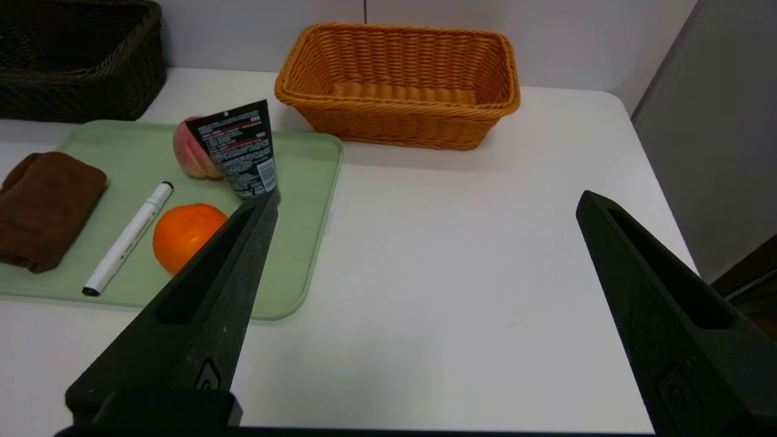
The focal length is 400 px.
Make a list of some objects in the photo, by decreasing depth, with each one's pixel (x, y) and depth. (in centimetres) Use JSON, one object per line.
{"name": "brown wicker basket", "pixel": [62, 60], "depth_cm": 64.2}
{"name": "brown wicker basket", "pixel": [417, 87], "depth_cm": 60.1}
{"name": "green tray", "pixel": [135, 158], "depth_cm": 51.0}
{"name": "peach", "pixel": [193, 161], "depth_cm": 45.2}
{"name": "white marker", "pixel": [118, 252], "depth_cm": 40.5}
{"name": "brown cloth", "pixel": [45, 201], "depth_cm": 40.4}
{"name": "black tube", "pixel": [238, 141], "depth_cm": 38.6}
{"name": "orange fruit", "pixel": [181, 232], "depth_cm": 35.2}

